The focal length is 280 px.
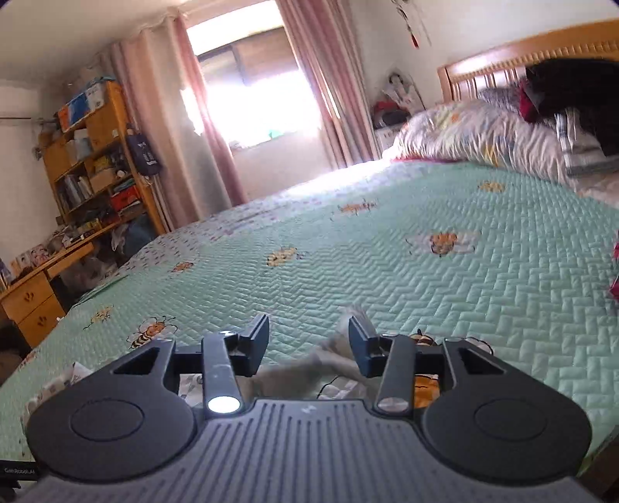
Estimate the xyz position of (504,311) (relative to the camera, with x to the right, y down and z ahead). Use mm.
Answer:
(211, 65, 258)

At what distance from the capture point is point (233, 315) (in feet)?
1.538

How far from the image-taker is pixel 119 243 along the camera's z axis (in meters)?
2.123

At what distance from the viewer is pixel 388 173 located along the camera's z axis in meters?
1.246

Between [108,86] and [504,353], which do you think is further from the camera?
[108,86]

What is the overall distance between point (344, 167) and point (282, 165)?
56.1cm

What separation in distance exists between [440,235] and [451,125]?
2.592ft

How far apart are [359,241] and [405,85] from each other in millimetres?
2267

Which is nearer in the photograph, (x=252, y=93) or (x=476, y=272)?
(x=476, y=272)

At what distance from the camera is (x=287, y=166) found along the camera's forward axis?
2546 mm

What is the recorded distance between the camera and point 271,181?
8.399 feet

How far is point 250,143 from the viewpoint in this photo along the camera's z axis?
2558mm

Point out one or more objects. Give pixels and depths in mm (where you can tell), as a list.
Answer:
- garment (310, 368)
- desk (35, 294)
- patterned duvet (464, 132): 867 mm
- wooden headboard (503, 54): 940 mm

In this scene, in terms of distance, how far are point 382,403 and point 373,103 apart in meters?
2.727

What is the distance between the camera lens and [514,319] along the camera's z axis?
24.3 centimetres

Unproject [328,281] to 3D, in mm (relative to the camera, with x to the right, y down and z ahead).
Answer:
(30, 49, 480)

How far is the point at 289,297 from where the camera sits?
46.9cm
